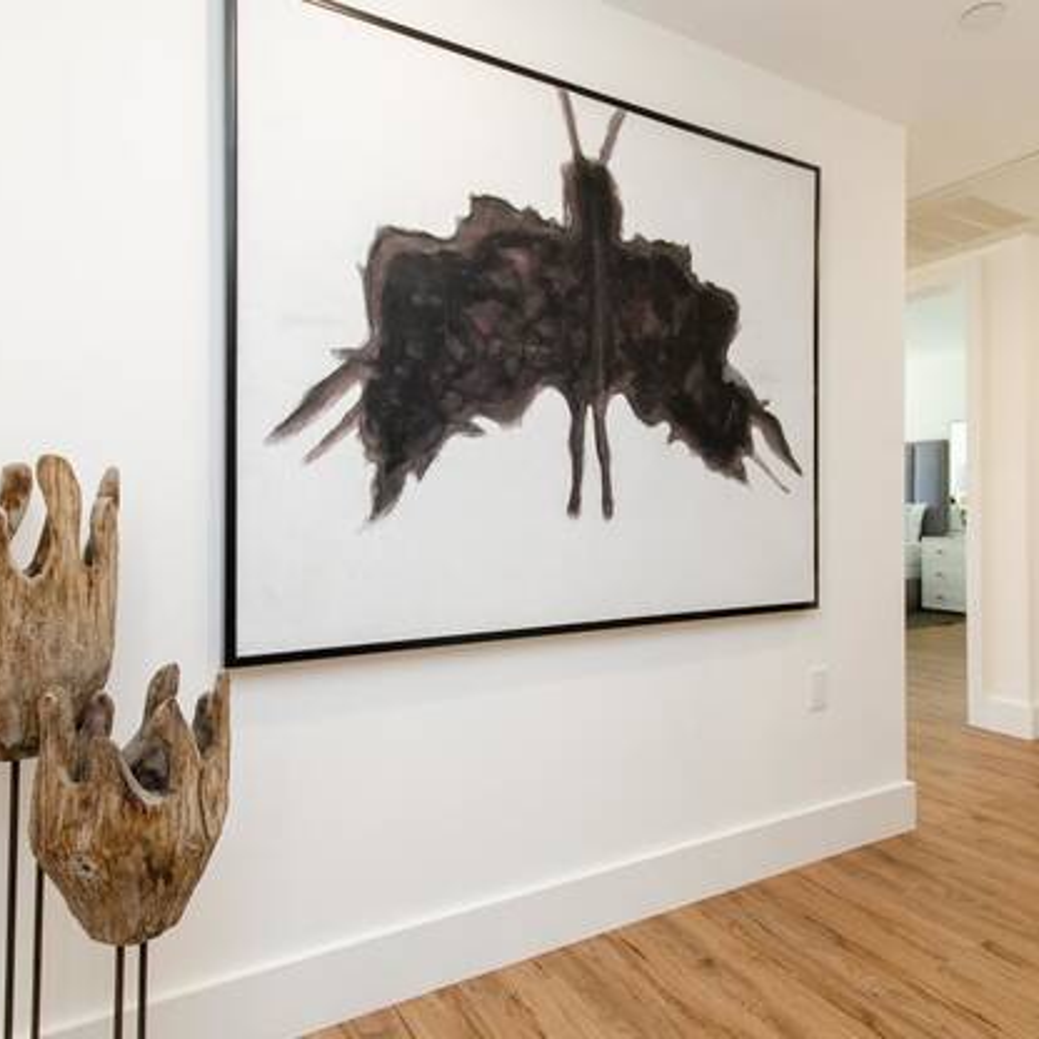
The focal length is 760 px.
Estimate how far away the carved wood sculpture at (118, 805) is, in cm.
97.3
